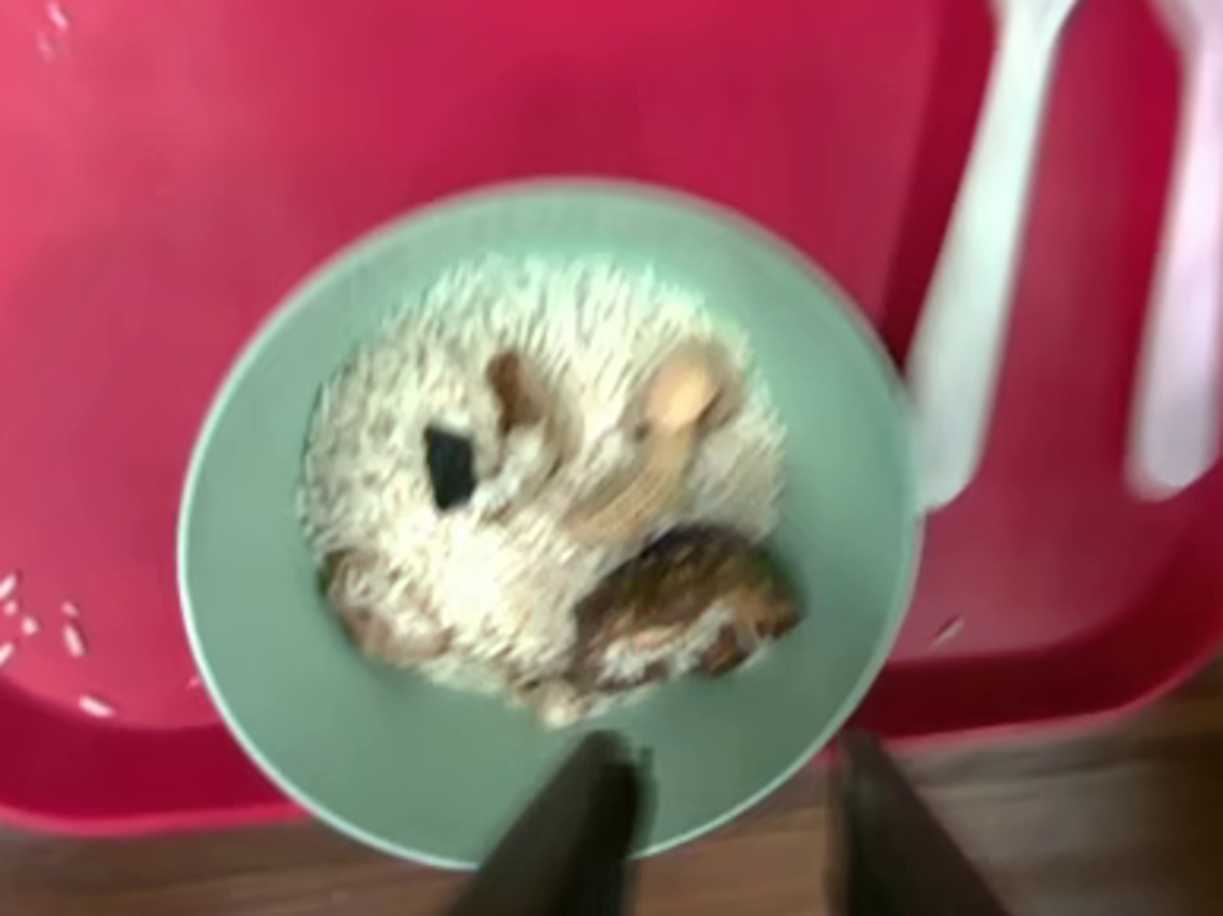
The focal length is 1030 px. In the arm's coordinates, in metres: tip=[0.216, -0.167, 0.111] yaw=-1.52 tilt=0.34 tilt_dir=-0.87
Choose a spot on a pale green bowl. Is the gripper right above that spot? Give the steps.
Pale green bowl: pixel (409, 759)
Going straight down, the gripper lands at: (582, 457)
Error right in the picture: about -0.035 m
Error up in the picture: about -0.053 m
Picture right, in the arm's axes = (cos(yaw), sin(yaw)) = (cos(-1.52), sin(-1.52)) = (0.051, -0.999)
Picture up, in the arm's axes = (-sin(yaw), cos(yaw)) = (0.999, 0.051)
Move = error right * picture right + error up * picture up = -0.035 * (0.051, -0.999) + (-0.053) * (0.999, 0.051) = (-0.055, 0.032) m
Goal = tip + move = (0.216, -0.167) + (-0.055, 0.032) = (0.161, -0.135) m
Distance to move = sqrt((-0.055)^2 + 0.032^2) = 0.064 m
Lined up (within 0.02 m)? 0.064 >= 0.02, so no
